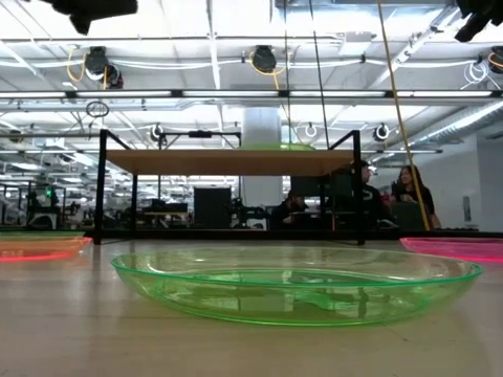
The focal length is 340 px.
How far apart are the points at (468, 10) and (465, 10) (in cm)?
0.6
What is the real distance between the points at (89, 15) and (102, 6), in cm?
2.0
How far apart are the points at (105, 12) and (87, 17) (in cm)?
2.8
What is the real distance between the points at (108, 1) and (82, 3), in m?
0.032
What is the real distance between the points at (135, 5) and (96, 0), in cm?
5.2
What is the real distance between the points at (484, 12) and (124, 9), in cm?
48.1
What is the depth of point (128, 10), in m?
0.457
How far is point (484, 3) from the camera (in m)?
0.435
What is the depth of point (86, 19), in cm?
46.5
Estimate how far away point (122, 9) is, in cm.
45.3
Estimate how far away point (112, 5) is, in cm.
43.7
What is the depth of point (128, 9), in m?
0.455
